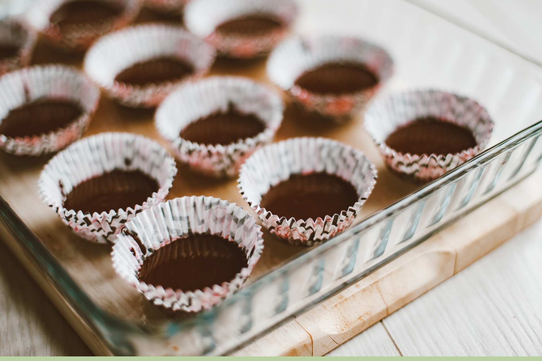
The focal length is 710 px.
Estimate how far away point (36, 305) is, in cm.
33.2
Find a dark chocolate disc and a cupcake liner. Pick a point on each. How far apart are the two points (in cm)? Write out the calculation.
Dark chocolate disc: at (193, 263), depth ≈ 31.7 cm
Cupcake liner: at (180, 227), depth ≈ 32.9 cm
Difference in the image plane ≈ 1.7 cm
Depth difference = 32.9 - 31.7 = 1.2 cm
Straight-line distance = √(difference in the image plane² + depth difference²) = √(1.7² + 1.2²) = 2.1 cm
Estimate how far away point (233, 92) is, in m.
0.401
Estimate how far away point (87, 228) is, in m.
0.324
